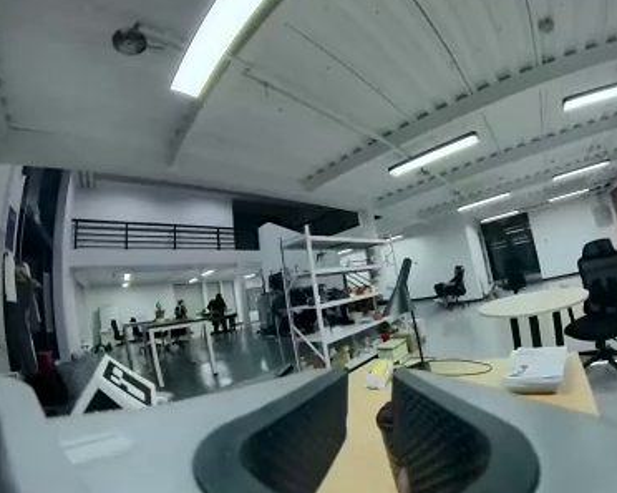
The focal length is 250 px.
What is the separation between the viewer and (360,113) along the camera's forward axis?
2.24 m

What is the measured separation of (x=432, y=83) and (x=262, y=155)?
193.3 cm

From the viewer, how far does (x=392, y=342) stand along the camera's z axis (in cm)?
310.1

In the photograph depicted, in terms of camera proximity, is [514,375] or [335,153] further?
[335,153]

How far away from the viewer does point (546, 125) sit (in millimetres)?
2122

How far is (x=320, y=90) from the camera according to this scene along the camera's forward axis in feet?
6.32

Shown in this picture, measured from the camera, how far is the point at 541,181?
130.33 inches

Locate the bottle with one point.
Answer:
[387,422]

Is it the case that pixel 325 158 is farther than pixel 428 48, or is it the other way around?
pixel 325 158

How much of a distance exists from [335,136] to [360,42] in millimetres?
1198

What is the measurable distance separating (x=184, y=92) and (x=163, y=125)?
955 mm

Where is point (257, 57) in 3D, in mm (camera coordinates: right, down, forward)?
(-408, -1290, 1544)

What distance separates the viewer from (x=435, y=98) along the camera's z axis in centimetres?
198.2

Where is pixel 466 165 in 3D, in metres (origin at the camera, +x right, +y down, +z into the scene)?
(2.414, -1.317, 3.292)

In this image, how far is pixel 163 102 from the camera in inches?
72.55

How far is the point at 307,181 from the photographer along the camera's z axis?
3562mm

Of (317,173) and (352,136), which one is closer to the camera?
(352,136)

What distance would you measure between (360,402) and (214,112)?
2359 mm
